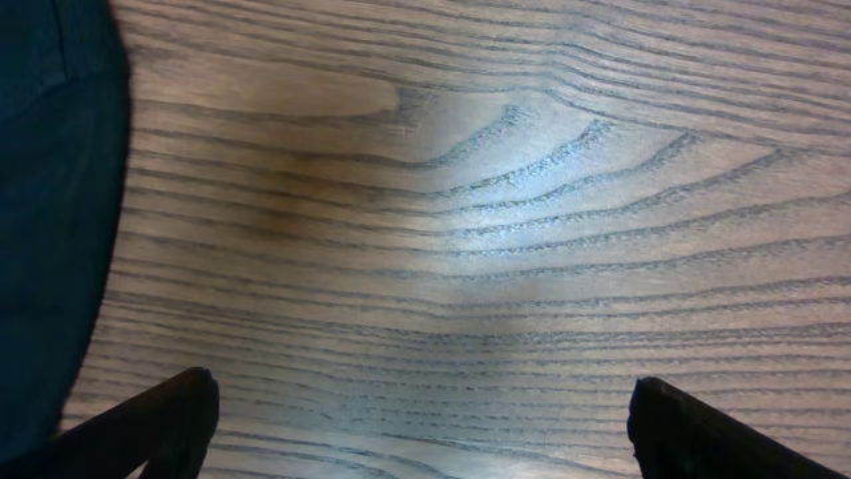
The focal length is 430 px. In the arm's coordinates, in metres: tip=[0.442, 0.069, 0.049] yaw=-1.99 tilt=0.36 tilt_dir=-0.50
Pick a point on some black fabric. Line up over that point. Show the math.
Black fabric: pixel (63, 59)
Where the gripper would land: (419, 323)
Gap right in the picture ≈ -0.109 m
Gap up in the picture ≈ 0.085 m
Picture right, in the arm's axes = (cos(yaw), sin(yaw)) = (cos(-1.99), sin(-1.99)) = (-0.407, -0.913)
Picture up, in the arm's axes = (-sin(yaw), cos(yaw)) = (0.913, -0.407)
Move = gap right × picture right + gap up × picture up = -0.109 × (-0.407, -0.913) + 0.085 × (0.913, -0.407) = (0.122, 0.065) m
Target = tip + move = (0.442, 0.069) + (0.122, 0.065) = (0.564, 0.134) m
Distance to move = √(0.122² + 0.065²) = 0.138 m
Lined up before moving (within 0.02 m)? 0.138 ≥ 0.02, so no
